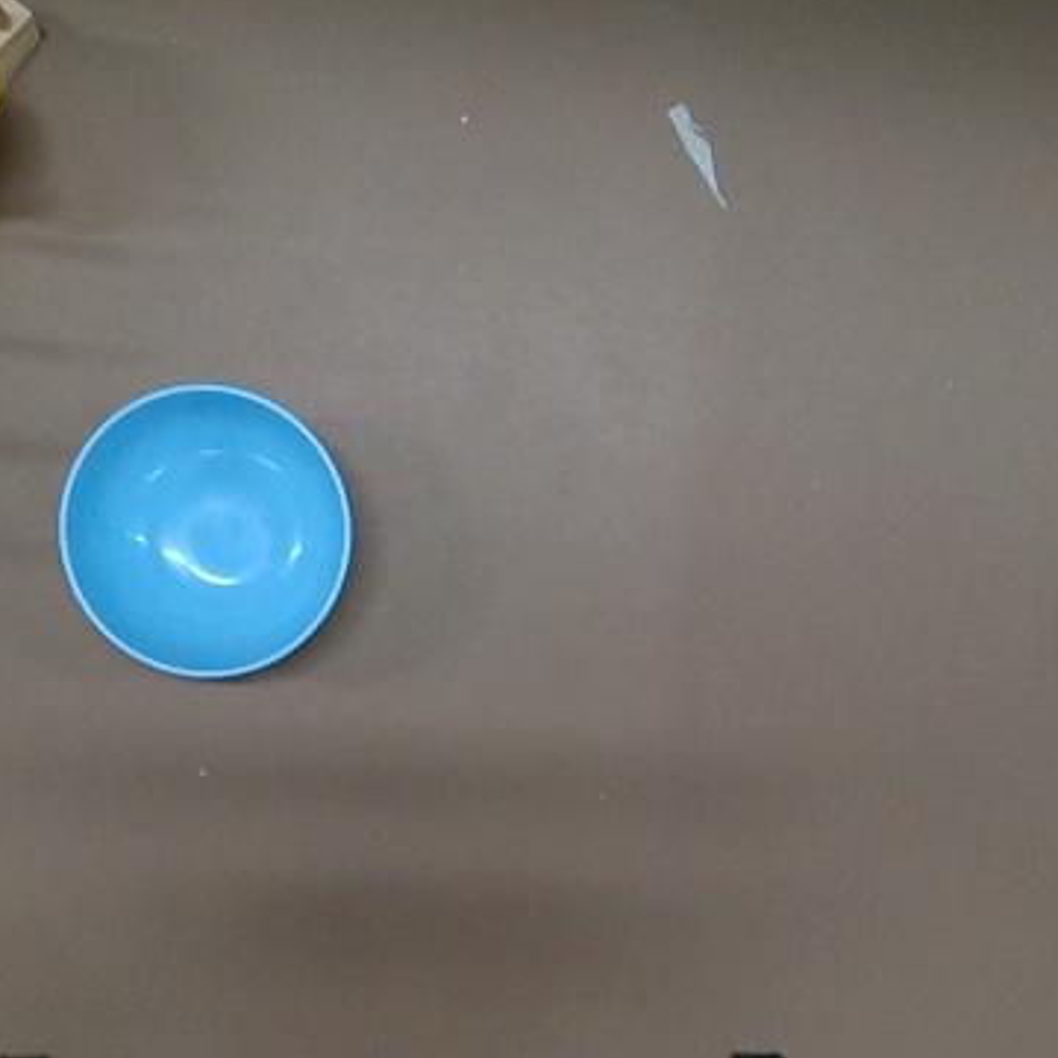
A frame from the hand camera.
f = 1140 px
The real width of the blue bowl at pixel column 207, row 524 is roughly 14 cm.
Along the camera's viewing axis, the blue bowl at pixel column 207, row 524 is 56 cm out.
